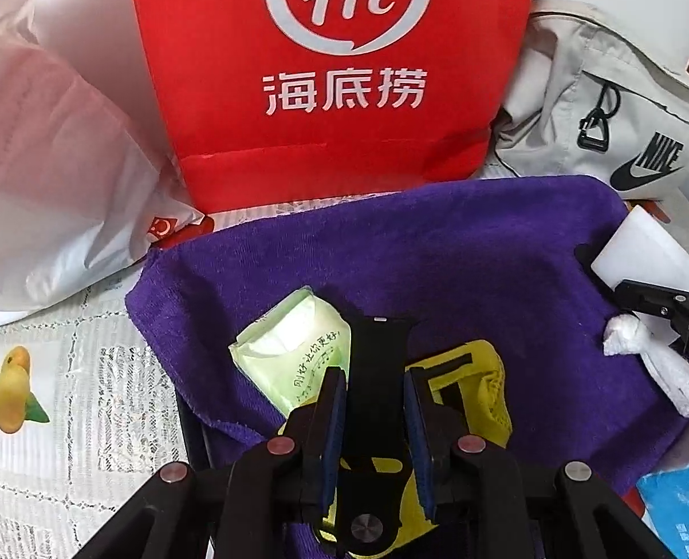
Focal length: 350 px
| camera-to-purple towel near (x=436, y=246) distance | 226 mm |
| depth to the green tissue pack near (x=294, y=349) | 155 mm |
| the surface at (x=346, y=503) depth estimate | 104 mm |
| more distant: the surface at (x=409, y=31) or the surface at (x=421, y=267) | The surface at (x=421, y=267) |
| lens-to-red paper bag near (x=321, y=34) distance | 153 mm |
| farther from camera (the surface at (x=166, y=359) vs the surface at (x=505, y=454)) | The surface at (x=166, y=359) |
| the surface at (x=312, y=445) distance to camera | 78 mm |
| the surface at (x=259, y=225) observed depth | 191 mm |
